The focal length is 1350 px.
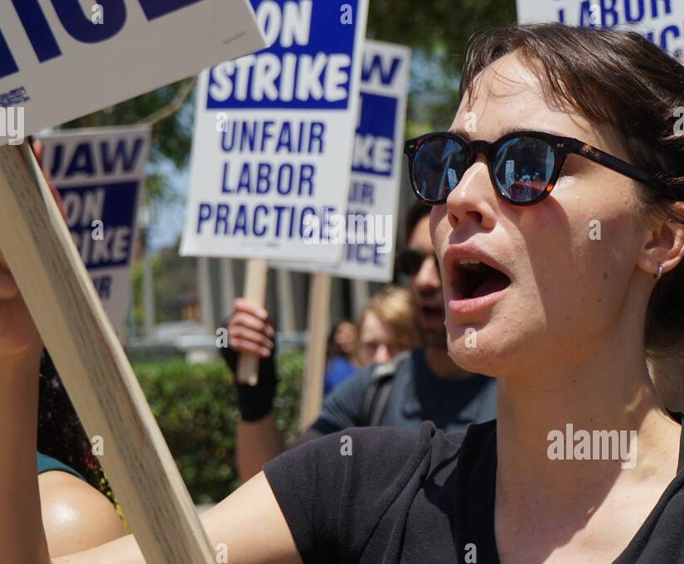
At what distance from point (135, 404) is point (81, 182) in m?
3.92

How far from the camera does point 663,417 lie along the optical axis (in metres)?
2.02

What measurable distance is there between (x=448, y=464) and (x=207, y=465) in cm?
1221

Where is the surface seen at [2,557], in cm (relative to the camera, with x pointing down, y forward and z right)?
(34, 168, -42)

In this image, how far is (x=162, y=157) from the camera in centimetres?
1514

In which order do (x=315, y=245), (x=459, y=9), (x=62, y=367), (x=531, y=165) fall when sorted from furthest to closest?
(x=459, y=9) → (x=315, y=245) → (x=531, y=165) → (x=62, y=367)

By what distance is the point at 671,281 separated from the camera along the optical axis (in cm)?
216

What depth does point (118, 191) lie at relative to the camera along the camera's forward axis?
5376 millimetres

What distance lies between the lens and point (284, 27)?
17.0ft

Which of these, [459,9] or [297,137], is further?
[459,9]

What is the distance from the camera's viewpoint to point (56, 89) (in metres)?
1.51

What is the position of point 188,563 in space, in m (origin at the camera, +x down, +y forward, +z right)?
(0.30, 1.45, -0.17)

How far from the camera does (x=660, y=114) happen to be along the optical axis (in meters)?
2.03

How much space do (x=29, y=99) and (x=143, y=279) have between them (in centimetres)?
3445

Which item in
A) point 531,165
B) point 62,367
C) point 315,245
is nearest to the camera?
point 62,367

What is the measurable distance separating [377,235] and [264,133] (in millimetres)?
1879

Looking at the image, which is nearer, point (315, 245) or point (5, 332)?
point (5, 332)

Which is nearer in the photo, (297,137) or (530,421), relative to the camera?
(530,421)

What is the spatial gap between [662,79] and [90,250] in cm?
340

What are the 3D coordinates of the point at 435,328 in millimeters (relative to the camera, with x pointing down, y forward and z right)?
(153, 4387, 305)

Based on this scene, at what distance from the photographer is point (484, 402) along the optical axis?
399cm

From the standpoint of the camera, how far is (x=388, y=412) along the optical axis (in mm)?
4351

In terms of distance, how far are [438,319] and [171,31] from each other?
306cm
